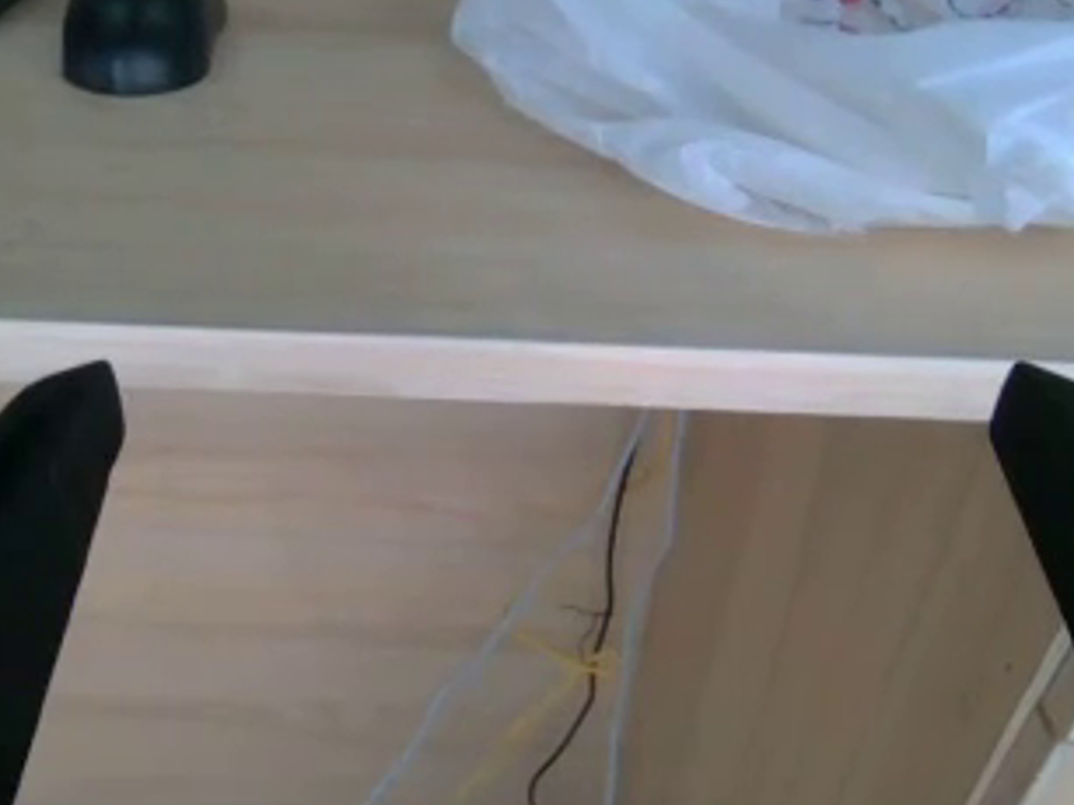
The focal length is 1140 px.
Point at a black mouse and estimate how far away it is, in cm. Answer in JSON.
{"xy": [141, 26], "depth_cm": 39.1}
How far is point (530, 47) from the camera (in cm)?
36.3
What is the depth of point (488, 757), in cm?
111.7
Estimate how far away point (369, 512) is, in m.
0.94
